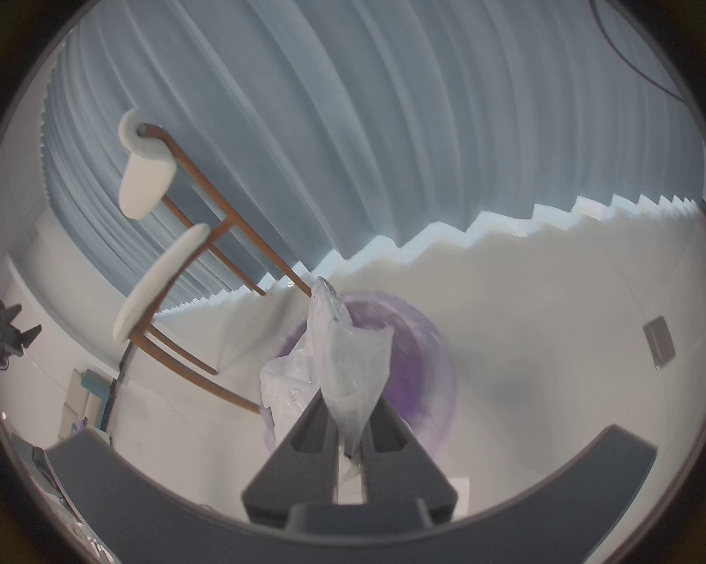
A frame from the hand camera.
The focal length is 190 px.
Looking at pixel [389, 301] and pixel [249, 320], the one further back is pixel [249, 320].
From the viewpoint of this photo, pixel [322, 255] is 76.7 centimeters away.
The camera sees pixel [481, 422] at a depth of 26.1 centimeters.
